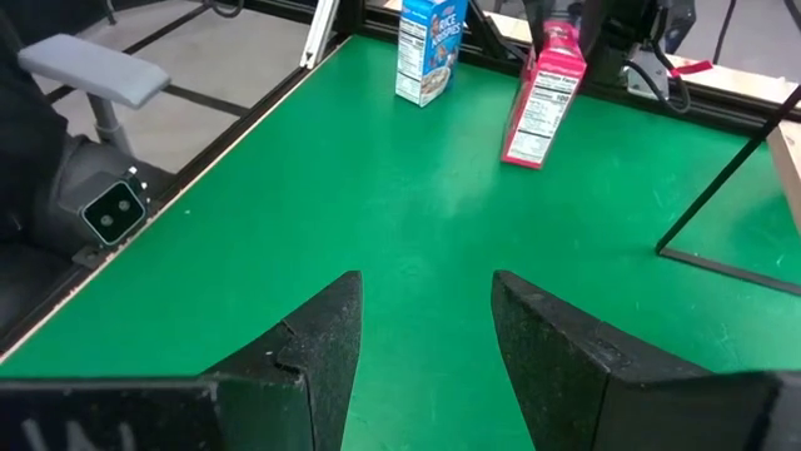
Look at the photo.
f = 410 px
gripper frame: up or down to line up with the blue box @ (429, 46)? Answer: Move the gripper up.
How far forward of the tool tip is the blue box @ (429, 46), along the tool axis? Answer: Looks like 38.4 cm.
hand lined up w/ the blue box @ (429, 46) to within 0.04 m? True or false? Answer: false
